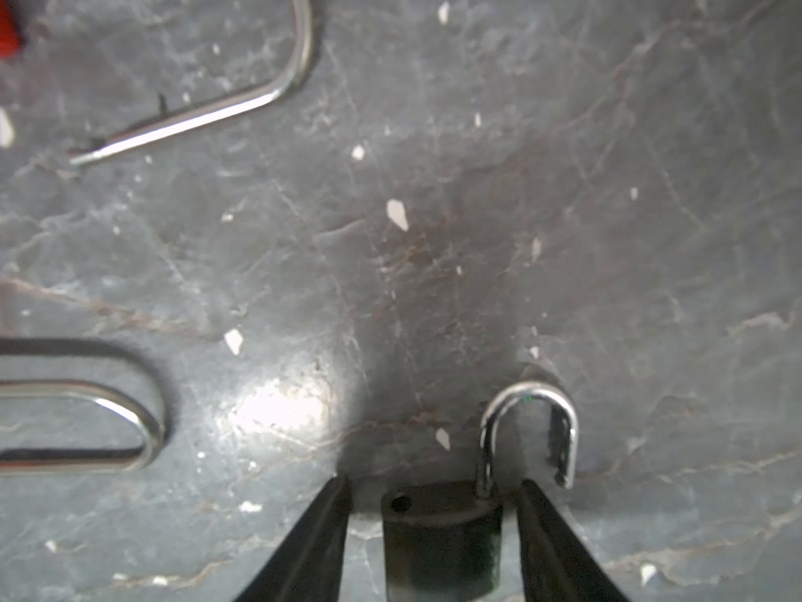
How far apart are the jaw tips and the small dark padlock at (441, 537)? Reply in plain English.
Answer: Straight-line range from the fingertips to the small dark padlock at (441, 537): 0.011 m.
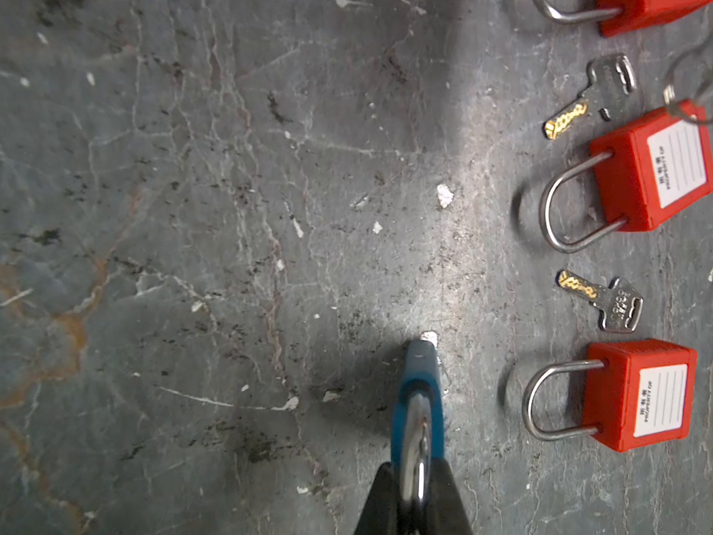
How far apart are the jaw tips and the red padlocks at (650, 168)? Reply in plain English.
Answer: Straight-line range from the fingertips to the red padlocks at (650, 168): 0.138 m.
